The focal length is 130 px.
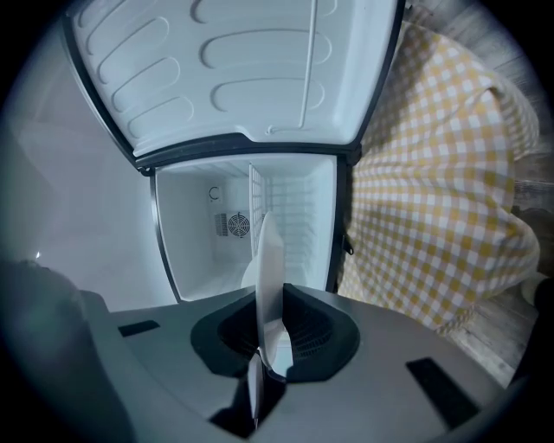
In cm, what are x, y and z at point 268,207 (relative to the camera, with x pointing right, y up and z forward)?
(-3.0, 5.0, 46.0)

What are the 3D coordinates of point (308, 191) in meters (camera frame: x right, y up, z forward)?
(0.104, 0.099, 0.424)

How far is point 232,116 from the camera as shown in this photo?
14.9cm

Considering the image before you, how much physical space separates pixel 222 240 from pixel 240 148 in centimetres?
38.7

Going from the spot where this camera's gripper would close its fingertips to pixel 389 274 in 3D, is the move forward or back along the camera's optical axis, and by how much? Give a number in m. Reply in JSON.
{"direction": "forward", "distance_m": 0.041}

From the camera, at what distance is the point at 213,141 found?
17.4 cm

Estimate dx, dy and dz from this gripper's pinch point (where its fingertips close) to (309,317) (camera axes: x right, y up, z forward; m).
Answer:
(0.027, -0.006, -0.038)

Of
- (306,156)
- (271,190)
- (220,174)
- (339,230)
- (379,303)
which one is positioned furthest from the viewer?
(271,190)

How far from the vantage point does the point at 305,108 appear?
135 millimetres

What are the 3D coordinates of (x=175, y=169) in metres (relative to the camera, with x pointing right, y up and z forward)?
(-0.237, 0.121, 0.248)

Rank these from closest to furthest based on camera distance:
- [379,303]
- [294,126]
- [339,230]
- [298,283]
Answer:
[294,126] → [379,303] → [339,230] → [298,283]

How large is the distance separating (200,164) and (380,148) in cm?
33.9

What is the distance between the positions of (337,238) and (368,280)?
10.6 cm

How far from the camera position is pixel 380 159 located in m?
0.166

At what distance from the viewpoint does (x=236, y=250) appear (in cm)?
49.5

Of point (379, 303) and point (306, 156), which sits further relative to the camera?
point (306, 156)

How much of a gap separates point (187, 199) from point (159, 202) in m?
0.101

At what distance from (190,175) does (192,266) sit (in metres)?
0.285

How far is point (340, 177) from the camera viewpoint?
0.795 ft

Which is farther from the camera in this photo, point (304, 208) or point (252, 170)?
point (304, 208)

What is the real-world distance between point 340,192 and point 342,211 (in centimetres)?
4.0

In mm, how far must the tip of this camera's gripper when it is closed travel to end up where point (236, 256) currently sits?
432

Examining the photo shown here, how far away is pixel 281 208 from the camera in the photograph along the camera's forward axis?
459mm

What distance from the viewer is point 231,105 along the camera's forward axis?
0.138 m

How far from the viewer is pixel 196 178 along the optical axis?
37.2 cm

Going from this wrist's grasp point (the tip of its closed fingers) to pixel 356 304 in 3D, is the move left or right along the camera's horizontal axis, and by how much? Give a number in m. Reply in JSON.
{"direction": "right", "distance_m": 0.054}
